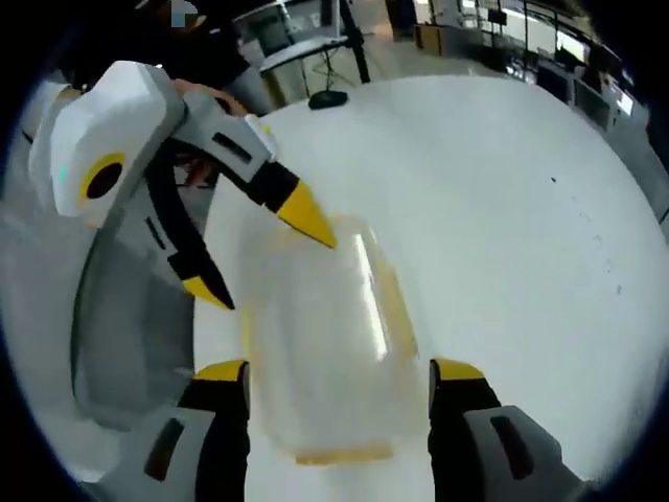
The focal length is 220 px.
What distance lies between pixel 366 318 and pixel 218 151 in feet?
0.607

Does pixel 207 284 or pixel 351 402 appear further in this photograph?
pixel 351 402

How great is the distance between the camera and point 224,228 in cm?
32.2

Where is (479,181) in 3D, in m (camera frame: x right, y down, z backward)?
(0.196, -0.105, -0.247)

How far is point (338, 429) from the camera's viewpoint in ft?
0.533

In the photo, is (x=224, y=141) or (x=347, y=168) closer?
(x=224, y=141)

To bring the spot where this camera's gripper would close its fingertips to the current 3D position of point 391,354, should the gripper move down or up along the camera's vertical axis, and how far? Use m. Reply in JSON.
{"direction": "down", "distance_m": 0.034}

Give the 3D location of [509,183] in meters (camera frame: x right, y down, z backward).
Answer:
(0.247, -0.106, -0.234)

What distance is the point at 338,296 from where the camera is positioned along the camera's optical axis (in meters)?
0.225

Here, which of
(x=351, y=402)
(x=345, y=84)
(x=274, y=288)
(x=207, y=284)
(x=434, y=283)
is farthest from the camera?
(x=345, y=84)

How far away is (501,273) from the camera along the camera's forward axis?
0.620ft

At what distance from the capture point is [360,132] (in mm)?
356

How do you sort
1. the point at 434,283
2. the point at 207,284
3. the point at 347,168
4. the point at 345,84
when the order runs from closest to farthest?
the point at 207,284 < the point at 434,283 < the point at 347,168 < the point at 345,84

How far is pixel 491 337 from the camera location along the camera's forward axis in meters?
0.165

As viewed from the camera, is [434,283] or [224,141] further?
[434,283]

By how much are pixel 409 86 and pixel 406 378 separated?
63.6 centimetres

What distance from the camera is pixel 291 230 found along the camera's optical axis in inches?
11.08

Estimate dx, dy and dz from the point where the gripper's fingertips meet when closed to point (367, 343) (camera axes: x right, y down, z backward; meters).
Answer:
(0.017, 0.026, -0.069)

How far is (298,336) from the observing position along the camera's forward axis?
216mm

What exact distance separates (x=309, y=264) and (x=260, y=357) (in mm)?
120

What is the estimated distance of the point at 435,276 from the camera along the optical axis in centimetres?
20.9

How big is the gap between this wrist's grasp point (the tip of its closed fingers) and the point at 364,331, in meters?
0.078

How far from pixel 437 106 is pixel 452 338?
17.91 inches

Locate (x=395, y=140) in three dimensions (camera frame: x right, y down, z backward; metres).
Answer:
(0.096, -0.193, -0.322)

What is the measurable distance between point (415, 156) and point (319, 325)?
271 mm

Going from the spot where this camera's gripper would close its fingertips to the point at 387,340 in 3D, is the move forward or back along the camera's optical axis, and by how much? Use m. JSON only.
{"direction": "forward", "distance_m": 0.066}

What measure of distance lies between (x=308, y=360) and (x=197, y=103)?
0.741 ft
